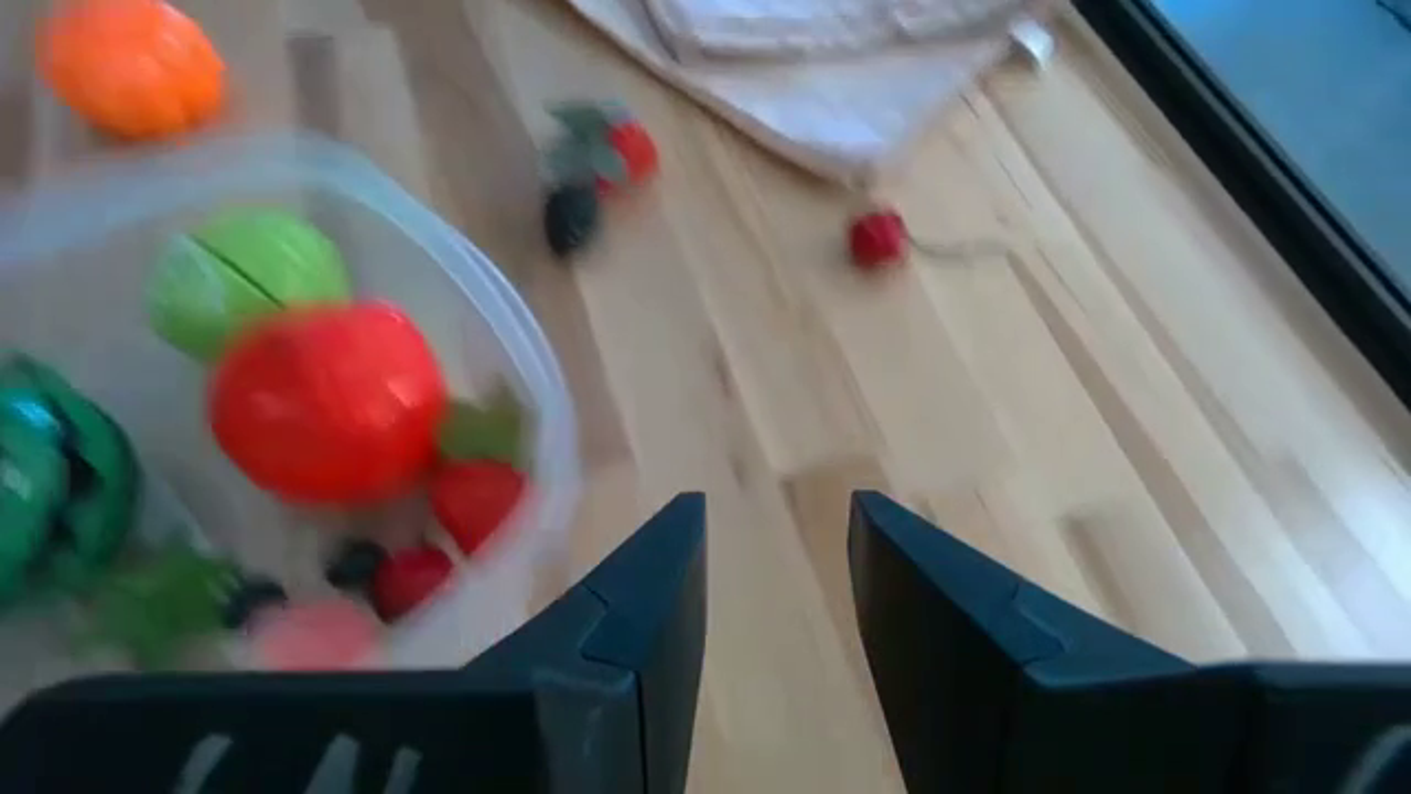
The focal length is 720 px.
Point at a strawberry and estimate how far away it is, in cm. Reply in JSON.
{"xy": [477, 486], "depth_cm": 18.7}
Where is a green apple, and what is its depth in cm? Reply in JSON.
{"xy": [252, 265], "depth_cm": 19.4}
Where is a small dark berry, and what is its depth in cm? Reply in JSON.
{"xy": [261, 594], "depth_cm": 18.3}
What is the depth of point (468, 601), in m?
0.154
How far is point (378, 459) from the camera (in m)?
0.176
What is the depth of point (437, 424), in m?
0.189
